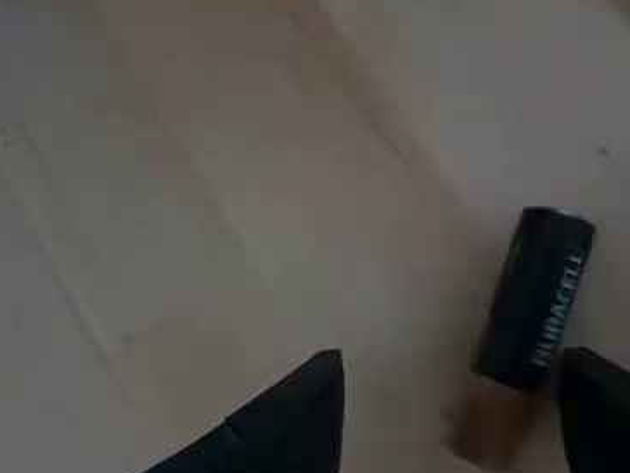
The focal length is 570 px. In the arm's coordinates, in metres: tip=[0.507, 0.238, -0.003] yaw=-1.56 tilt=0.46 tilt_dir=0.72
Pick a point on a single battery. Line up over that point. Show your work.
Single battery: pixel (532, 328)
Where the gripper would land: (445, 366)
Gap right in the picture: about 0.017 m
Gap up in the picture: about 0.010 m
Picture right, in the arm's axes = (cos(yaw), sin(yaw)) = (cos(-1.56), sin(-1.56)) = (0.011, -1.000)
Picture up, in the arm's axes = (-sin(yaw), cos(yaw)) = (1.000, 0.011)
Move = gap right * picture right + gap up * picture up = 0.017 * (0.011, -1.000) + 0.010 * (1.000, 0.011) = (0.010, -0.017) m
New position = tip + move = (0.507, 0.238) + (0.010, -0.017) = (0.517, 0.221) m
Length of the move = sqrt(0.010^2 + (-0.017)^2) = 0.01972 m
Already lined up (within 0.02 m)? 0.01972 < 0.02, so yes
